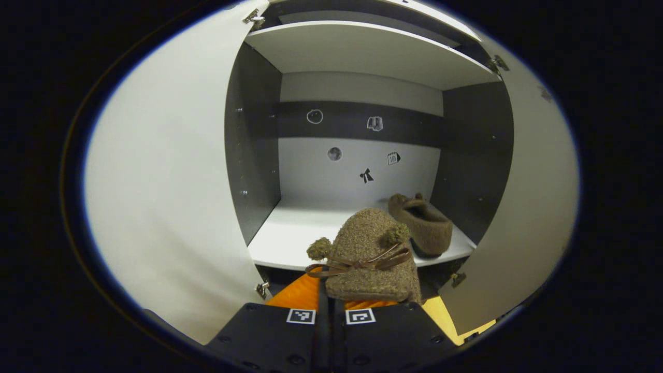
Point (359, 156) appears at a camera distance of 45.5 centimeters.
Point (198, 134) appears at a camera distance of 12.3 centimeters.
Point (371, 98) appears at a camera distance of 38.5 centimeters.
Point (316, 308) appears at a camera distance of 7.6 centimeters.
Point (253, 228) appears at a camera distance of 30.5 centimeters.
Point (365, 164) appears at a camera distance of 46.5 centimeters.
